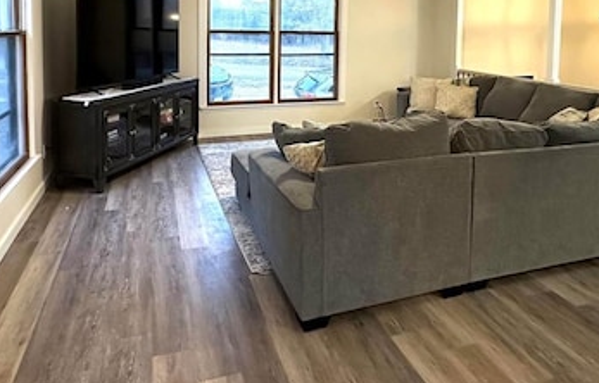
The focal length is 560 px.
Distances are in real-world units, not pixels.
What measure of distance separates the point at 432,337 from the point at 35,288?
2085mm

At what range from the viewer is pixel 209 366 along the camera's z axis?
2.44 m

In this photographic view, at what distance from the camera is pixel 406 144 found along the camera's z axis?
9.13ft

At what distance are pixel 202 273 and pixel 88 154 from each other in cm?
203

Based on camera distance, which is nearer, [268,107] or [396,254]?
[396,254]

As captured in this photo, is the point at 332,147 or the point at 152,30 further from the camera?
the point at 152,30

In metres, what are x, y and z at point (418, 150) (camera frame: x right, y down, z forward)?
(0.60, -0.21, 2.81)

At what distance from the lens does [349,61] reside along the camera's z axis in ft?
25.1

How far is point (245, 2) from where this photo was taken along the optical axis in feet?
23.0

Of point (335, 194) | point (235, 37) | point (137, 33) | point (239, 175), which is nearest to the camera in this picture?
point (335, 194)

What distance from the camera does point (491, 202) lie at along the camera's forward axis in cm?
301

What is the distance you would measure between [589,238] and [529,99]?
2731mm

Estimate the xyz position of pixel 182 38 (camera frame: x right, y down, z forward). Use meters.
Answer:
(-1.43, -1.87, 6.69)

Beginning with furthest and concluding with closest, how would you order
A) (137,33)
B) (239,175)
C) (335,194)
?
(137,33) → (239,175) → (335,194)

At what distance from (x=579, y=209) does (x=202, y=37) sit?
492cm

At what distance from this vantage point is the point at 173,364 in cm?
245

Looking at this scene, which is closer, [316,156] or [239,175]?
[316,156]

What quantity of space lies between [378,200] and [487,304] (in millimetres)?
857

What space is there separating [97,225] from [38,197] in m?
0.83

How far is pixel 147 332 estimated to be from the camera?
2688mm

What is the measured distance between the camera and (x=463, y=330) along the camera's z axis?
108 inches

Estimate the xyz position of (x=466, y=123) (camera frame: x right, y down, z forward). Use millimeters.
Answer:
(913, -377, 3052)

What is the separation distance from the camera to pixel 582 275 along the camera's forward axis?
133 inches
